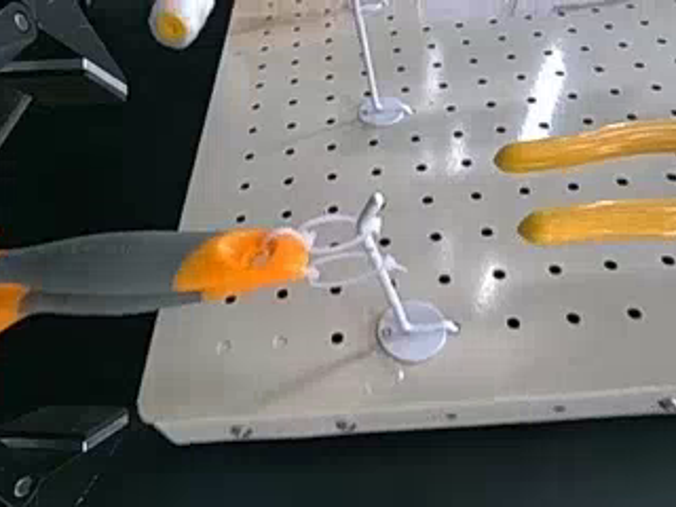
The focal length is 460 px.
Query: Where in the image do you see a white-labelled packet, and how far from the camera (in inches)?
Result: White-labelled packet not found
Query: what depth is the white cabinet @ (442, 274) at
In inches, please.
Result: White cabinet not found
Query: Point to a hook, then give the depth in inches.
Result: (412, 334), 8.8 in
